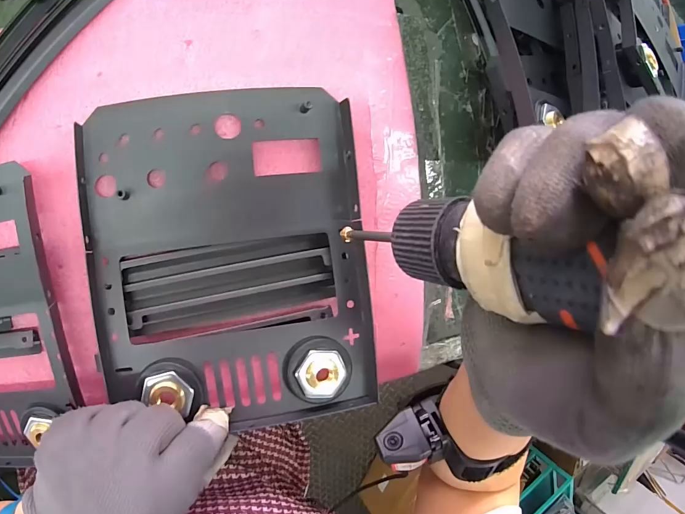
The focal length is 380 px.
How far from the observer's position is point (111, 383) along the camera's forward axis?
0.169m

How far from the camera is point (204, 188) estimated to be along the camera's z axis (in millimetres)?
196

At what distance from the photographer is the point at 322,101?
0.213m

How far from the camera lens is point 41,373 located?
17.3 centimetres

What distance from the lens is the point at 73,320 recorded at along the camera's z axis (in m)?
0.180

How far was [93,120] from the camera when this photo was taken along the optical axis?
0.166 meters

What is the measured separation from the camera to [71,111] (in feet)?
0.528

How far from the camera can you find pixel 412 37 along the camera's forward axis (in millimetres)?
237
